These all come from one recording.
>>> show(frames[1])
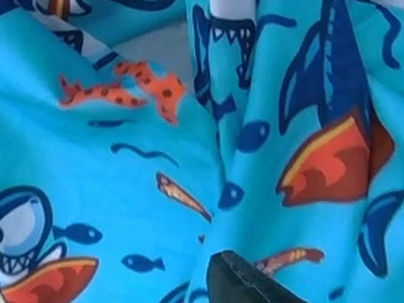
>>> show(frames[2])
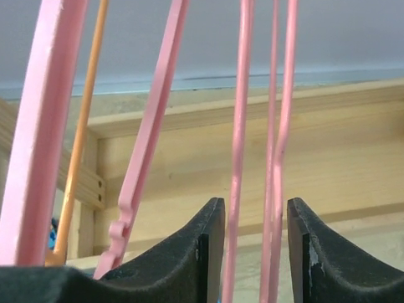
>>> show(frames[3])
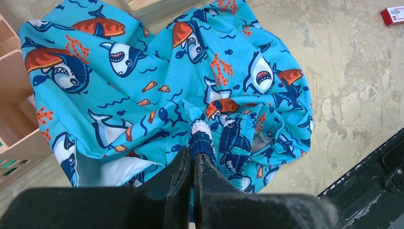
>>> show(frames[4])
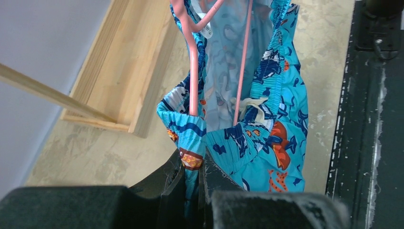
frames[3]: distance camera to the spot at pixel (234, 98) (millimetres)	299
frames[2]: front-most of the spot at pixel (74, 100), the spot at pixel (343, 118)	spot at pixel (343, 118)
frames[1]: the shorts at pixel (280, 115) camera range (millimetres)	175
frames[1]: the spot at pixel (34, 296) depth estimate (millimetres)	243
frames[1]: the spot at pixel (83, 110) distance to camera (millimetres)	170
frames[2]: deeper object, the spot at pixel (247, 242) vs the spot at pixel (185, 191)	spot at pixel (185, 191)
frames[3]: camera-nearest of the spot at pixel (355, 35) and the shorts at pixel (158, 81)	shorts at pixel (158, 81)
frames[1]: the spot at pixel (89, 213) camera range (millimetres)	229
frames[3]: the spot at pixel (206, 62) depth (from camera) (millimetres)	293
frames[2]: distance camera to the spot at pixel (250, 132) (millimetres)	605
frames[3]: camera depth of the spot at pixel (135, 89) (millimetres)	291
